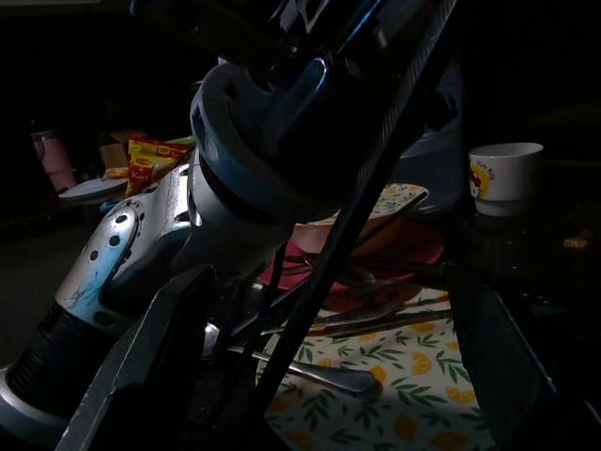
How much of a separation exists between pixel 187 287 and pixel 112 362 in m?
0.023

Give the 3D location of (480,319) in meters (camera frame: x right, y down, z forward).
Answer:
(0.041, 0.023, 0.086)

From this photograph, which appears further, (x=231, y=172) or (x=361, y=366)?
(x=361, y=366)

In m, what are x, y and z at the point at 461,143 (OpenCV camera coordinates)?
(0.225, -0.104, 0.524)

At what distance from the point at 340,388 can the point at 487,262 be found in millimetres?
222

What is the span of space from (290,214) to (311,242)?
24.2cm

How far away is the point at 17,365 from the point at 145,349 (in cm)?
16.7

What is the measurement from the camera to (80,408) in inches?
2.39

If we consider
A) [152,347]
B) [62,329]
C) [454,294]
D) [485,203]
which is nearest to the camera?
[152,347]

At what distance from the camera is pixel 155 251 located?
166 mm

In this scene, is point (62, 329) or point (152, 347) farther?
point (62, 329)

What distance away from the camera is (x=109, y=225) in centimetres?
18.9

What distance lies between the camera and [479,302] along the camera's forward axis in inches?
3.43

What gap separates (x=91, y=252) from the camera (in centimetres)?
18.9

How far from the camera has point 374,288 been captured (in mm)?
341

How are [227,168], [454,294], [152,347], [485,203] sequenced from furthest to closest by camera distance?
[485,203] → [227,168] → [454,294] → [152,347]

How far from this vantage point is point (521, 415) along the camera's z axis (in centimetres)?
6.9

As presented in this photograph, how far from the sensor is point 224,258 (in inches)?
6.41

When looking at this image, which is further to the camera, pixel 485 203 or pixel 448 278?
pixel 485 203

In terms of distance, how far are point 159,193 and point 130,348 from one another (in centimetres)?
12.2

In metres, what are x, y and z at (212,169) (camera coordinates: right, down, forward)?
(-0.030, -0.017, 0.131)

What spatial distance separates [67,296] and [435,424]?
0.200 metres

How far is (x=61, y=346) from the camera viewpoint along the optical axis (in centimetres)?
17.8
